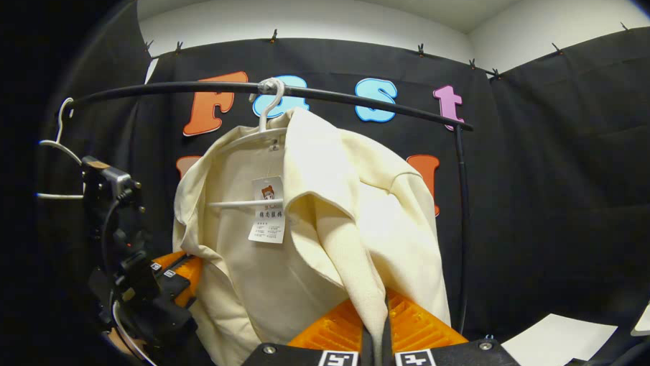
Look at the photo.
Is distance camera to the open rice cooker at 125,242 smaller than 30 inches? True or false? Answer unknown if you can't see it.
unknown
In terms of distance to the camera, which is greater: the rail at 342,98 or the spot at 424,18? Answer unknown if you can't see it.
The spot at 424,18.
